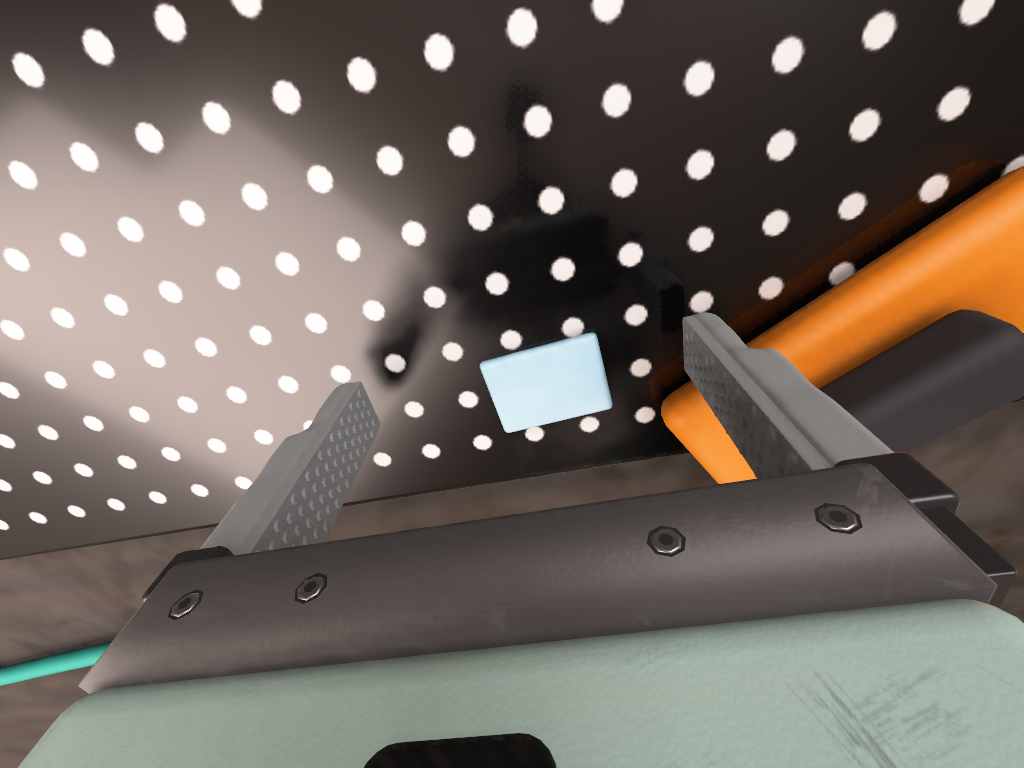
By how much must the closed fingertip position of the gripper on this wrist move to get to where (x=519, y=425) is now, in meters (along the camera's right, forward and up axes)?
(0.000, 0.024, -0.020)

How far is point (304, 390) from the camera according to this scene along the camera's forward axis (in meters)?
0.175

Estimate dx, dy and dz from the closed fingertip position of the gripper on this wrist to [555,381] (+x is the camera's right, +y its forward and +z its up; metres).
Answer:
(0.014, 0.013, -0.002)

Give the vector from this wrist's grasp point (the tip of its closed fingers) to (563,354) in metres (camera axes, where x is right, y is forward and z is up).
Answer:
(0.016, 0.007, 0.008)

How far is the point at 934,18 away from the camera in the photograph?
11.3cm

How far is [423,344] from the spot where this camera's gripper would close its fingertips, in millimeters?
39

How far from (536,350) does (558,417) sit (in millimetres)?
31

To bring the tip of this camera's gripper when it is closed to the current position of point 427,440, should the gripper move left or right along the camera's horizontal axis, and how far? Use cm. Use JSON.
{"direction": "left", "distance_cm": 3.9}

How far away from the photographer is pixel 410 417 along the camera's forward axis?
0.180 m

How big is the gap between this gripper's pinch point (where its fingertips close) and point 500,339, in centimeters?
1.7

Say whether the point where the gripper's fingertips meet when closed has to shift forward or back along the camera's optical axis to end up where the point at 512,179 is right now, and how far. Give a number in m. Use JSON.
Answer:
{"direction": "back", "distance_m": 0.019}

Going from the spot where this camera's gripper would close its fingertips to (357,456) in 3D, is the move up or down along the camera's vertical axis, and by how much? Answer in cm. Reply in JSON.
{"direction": "down", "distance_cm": 2.7}

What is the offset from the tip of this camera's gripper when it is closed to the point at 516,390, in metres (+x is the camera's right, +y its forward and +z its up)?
(-0.001, 0.015, -0.006)

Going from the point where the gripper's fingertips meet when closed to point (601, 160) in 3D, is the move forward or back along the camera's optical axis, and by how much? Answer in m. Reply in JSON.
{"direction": "back", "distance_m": 0.022}

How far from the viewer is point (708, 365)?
0.123 meters

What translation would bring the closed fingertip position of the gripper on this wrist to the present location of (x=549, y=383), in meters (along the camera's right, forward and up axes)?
(0.012, 0.013, -0.003)

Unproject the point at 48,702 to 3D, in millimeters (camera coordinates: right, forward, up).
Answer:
(-363, 341, -249)

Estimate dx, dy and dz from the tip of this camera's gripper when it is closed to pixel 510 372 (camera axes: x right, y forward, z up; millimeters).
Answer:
(-3, 11, 1)

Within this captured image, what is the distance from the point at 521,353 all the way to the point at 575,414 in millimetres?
34

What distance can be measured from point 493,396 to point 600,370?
4.2cm
